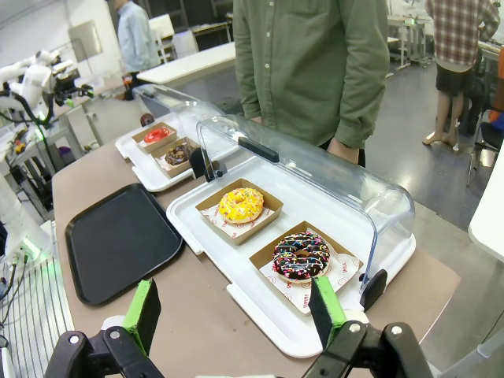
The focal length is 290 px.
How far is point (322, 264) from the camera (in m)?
0.42
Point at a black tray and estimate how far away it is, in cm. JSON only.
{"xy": [121, 238], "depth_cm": 60.8}
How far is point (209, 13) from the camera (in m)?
4.39
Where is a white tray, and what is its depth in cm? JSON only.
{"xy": [291, 330], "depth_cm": 37.5}
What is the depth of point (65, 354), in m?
0.07
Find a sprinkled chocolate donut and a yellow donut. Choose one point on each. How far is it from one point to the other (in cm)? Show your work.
Sprinkled chocolate donut: pixel (302, 255), depth ≈ 44.0 cm
Yellow donut: pixel (240, 205), depth ≈ 56.8 cm
Offset in the image plane ≈ 12.7 cm
Depth offset = 56.8 - 44.0 = 12.8 cm
Distance = √(offset in the image plane² + depth offset²) = √(12.7² + 12.8²) = 18.0 cm
